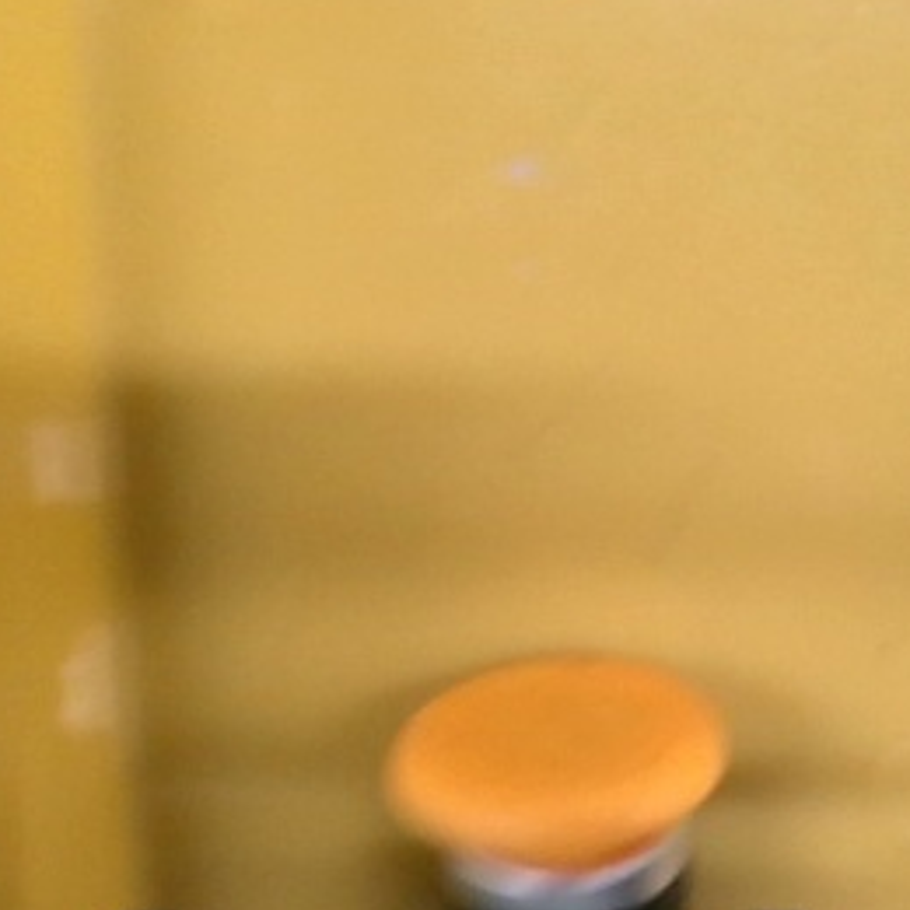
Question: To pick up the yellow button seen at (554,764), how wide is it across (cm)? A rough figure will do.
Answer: The yellow button seen at (554,764) is approximately 4 centimetres in width.

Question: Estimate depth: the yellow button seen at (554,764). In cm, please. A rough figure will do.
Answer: The yellow button seen at (554,764) lies at roughly 15 centimetres from the camera.

